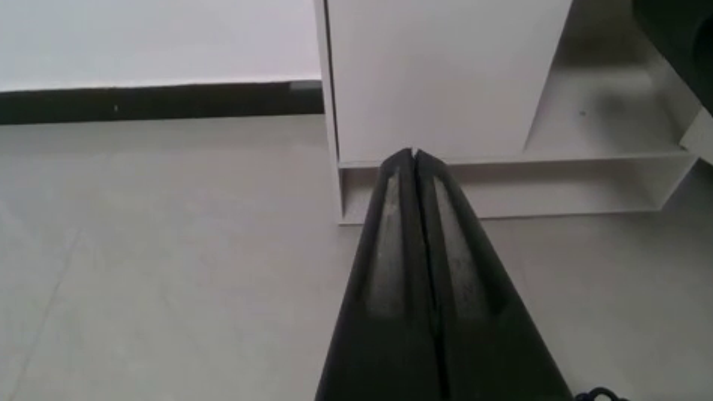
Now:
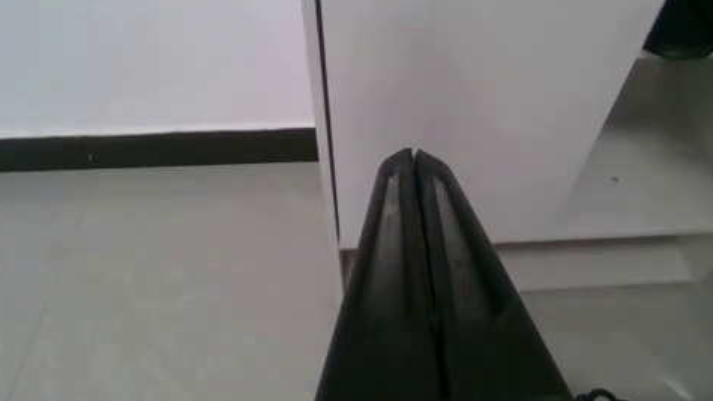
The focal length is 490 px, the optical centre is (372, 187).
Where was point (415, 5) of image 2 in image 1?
out of view
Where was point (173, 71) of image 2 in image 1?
[192, 26]
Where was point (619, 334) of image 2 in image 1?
[585, 252]
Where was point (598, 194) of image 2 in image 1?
[562, 125]
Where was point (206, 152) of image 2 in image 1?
[219, 104]
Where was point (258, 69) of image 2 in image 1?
[267, 25]
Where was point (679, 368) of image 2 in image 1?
[636, 279]
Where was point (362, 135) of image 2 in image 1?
[359, 53]
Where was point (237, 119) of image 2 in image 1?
[248, 72]
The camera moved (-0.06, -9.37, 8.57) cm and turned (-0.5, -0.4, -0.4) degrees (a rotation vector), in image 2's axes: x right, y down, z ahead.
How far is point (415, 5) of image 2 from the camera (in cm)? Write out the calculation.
Match in image 1: out of view, so can't triangulate
Depth ~ 30.8 cm
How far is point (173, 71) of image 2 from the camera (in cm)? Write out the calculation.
Match in image 1: (192, 26)
Lens distortion: small
Corrected for the turn = (192, 26) rotated by (0.5, 0.4, 0.4) degrees = (196, 20)
Disparity in y = 20 - 71 = -51 px
Pixels from centre = 20 - 187 = -167 px
Depth = (focal length * move down - pixels from centre * move ahead) / disparity = (490 * (-9.37) - (-167) * 8.57) / (-51) = (-4591.3 - (-1431.19)) / (-51) = -3160.11 / (-51) = 62.0 cm
